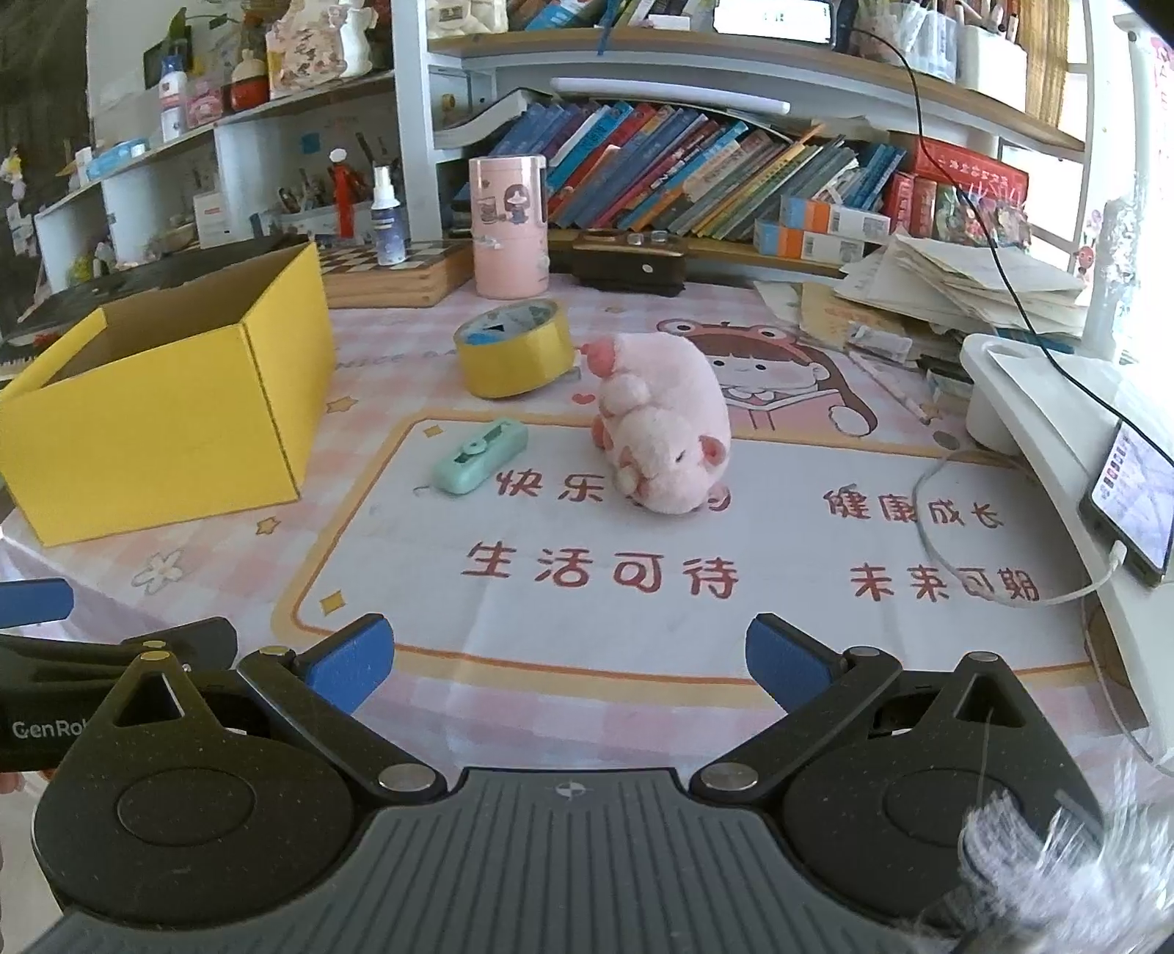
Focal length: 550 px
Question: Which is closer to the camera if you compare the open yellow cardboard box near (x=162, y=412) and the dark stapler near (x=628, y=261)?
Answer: Pretty sure it's the open yellow cardboard box.

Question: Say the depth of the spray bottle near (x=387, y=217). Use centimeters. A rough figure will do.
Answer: 54 cm from the camera.

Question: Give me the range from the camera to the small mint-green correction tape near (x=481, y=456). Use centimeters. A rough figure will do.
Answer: I'd say 32 cm.

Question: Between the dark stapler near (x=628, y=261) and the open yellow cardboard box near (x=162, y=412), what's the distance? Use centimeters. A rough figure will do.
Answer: roughly 49 cm

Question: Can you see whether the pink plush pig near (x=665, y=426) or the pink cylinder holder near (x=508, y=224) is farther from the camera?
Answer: The pink cylinder holder, it's more distant.

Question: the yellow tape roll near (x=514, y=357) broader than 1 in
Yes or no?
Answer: Yes

